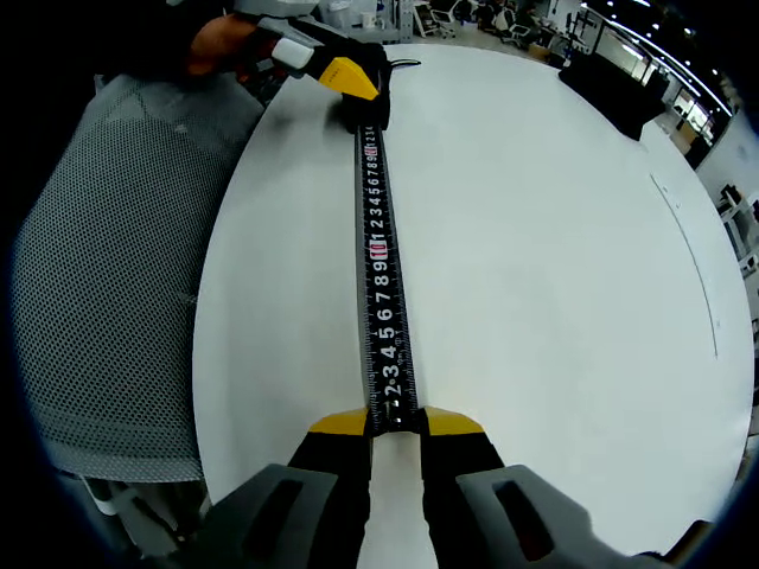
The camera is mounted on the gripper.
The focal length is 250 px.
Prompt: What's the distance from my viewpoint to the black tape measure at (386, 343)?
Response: It's about 12.4 centimeters away.

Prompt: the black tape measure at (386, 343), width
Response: 2.4 centimeters

